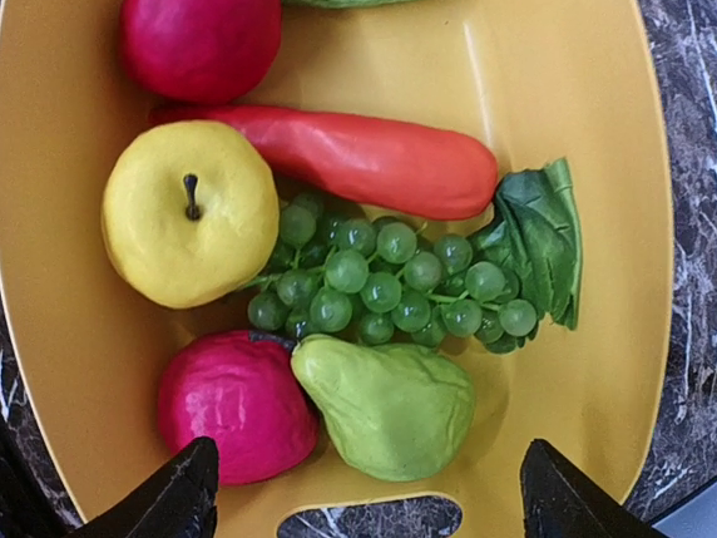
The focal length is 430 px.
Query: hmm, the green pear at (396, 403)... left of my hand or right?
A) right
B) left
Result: A) right
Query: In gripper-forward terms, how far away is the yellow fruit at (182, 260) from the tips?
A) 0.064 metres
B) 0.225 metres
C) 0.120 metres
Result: A) 0.064 metres
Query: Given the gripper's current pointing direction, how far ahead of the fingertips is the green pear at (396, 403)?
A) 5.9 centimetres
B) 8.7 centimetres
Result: A) 5.9 centimetres
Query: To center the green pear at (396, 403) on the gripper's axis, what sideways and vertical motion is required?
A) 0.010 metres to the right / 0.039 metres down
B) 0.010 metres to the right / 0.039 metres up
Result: A) 0.010 metres to the right / 0.039 metres down
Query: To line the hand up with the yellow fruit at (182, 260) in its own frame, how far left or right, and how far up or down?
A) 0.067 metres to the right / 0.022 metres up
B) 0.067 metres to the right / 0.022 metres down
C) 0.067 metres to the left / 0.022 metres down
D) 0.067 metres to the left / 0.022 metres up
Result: D) 0.067 metres to the left / 0.022 metres up
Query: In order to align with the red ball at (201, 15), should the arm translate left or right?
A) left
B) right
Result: A) left
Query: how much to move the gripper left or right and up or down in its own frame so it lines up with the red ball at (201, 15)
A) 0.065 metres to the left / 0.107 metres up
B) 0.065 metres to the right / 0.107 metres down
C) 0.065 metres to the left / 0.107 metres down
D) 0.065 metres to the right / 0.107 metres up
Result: A) 0.065 metres to the left / 0.107 metres up
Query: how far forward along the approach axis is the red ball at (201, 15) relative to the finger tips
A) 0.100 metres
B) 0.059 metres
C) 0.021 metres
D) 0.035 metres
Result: A) 0.100 metres
